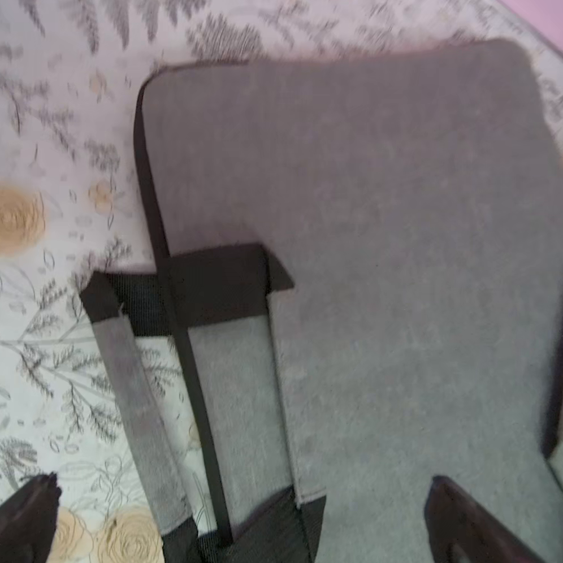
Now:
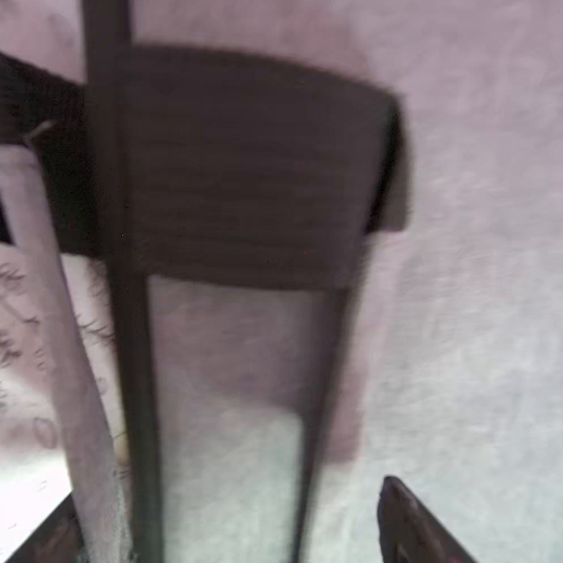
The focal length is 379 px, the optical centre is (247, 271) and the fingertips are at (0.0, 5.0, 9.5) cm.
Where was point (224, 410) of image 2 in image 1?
[229, 383]
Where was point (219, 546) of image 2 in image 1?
[246, 463]
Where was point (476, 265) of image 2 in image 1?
[348, 296]
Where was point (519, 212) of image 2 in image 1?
[365, 265]
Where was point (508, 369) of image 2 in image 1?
[402, 349]
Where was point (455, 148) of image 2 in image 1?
[311, 248]
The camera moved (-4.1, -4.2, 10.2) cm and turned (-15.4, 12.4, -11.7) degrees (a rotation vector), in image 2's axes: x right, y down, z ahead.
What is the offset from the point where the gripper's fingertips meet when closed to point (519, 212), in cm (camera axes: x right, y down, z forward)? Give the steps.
Match in image 1: (365, 265)
Lens distortion: small
With the camera's turn undone = (365, 265) rotated by (15.4, -12.4, 11.7) degrees = (291, 179)
Disparity in x = 291 - 519 = -228 px
Pixels from centre = 291 - 247 = 44 px
Depth = (focal length * move right - pixels from centre * move ahead) / disparity = (379 * (-4.1) - 44 * 10.2) / (-228) = (-1553.9 - 448.8) / (-228) = -2002.7 / (-228) = 8.8 cm
Right of the camera = (x - centre x) * depth / focal length = (519 - 247) * 8.8 / 379 = 6.3 cm
Down from the camera = (y - centre y) * depth / focal length = (212 - 271) * 8.8 / 379 = -1.4 cm
Offset = (right, down, depth) - fingertips = (6.3, -1.4, 8.8) - (0.0, 5.0, 9.5) = (6.3, -6.4, -0.7) cm
Between the fingers? no
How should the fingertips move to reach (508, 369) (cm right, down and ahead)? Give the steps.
Match in image 1: (402, 349)
Lens distortion: small
With the camera's turn undone = (402, 349) rotated by (15.4, -12.4, 11.7) degrees = (303, 264)
Disparity in x = 303 - 508 = -205 px
Pixels from centre = 303 - 247 = 56 px
Depth = (focal length * move right - pixels from centre * move ahead) / disparity = (379 * (-4.1) - 56 * 10.2) / (-205) = (-1553.9 - 571.2) / (-205) = -2125.1 / (-205) = 10.4 cm
Right of the camera ~ 7.2 cm
Down from the camera ~ 2.5 cm
Offset = (right, down, depth) - fingertips = (7.2, 2.5, 10.4) - (0.0, 5.0, 9.5) = (7.2, -2.5, 0.9) cm
Between the fingers? no
